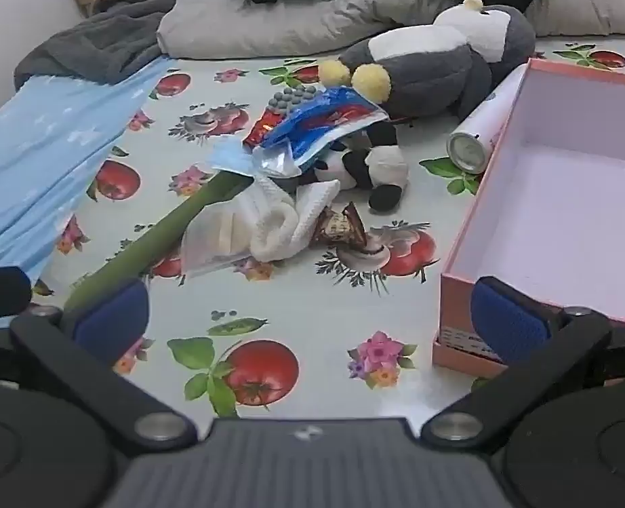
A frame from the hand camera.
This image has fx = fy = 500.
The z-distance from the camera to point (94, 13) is 110.6 cm.
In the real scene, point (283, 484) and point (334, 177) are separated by 52.1 cm, point to point.
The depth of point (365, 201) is 58.1 cm.
